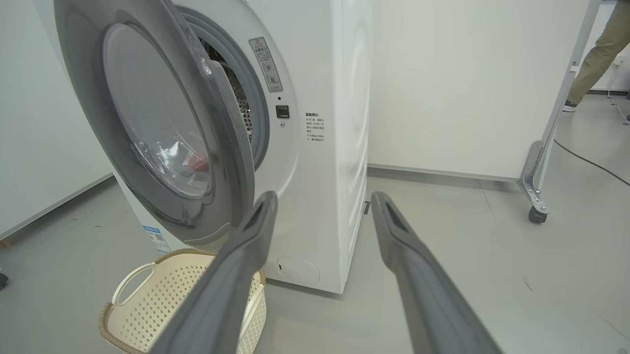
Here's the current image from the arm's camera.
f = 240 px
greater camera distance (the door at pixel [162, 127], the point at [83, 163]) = point at [83, 163]
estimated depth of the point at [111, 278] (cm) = 71.5
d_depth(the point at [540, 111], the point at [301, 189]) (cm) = 30.5
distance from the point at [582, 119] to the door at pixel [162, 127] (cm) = 244.1
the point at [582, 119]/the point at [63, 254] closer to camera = point at [63, 254]
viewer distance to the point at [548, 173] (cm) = 105.9
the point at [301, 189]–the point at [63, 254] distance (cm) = 94.6
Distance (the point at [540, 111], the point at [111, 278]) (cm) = 141.0
